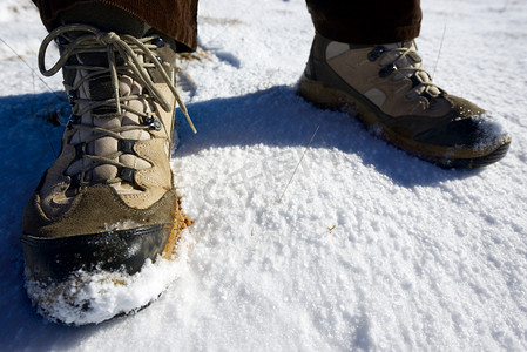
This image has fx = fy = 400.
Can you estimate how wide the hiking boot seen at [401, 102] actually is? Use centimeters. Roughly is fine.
11 centimeters.
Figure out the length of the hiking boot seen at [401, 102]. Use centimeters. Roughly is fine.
28 centimeters.
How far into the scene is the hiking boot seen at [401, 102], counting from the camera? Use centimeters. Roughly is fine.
51 centimeters.
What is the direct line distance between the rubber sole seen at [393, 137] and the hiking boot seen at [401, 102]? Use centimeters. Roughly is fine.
5 centimeters.
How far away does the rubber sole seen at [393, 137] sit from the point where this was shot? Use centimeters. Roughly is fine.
52 centimeters.
